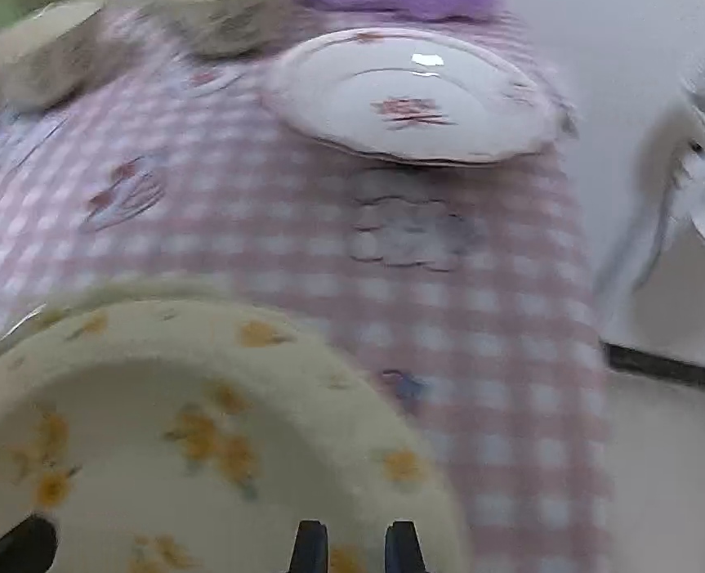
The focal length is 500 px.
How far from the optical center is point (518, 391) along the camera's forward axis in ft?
0.649

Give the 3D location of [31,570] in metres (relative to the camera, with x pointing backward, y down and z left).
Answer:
(-0.098, 0.070, 0.088)

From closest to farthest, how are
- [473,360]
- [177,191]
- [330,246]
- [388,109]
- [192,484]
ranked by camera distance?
[192,484] < [473,360] < [330,246] < [177,191] < [388,109]

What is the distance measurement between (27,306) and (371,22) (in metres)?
0.376

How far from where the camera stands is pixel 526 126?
0.928 ft

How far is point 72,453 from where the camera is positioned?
0.143m

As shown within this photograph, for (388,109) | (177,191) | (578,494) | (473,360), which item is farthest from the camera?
(388,109)

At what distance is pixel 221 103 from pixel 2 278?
184mm

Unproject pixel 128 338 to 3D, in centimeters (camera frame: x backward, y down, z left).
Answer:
(-15.0, 1.4, 7.2)

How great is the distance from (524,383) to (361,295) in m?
0.081

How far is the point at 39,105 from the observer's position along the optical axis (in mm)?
330

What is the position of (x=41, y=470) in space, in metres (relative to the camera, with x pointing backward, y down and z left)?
(-0.139, 0.056, 0.107)

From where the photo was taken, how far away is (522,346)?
0.695 feet

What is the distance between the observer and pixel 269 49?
1.271ft

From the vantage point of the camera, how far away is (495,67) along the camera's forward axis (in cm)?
32.6

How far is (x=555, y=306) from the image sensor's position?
0.745 feet

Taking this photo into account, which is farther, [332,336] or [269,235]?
[269,235]

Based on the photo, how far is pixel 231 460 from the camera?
0.471 ft

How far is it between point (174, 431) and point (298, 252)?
11.5 cm

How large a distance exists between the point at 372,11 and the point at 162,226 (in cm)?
33.4

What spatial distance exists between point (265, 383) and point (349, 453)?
1.25 inches

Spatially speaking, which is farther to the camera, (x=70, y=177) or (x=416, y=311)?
(x=70, y=177)

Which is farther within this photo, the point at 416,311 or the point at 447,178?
the point at 447,178
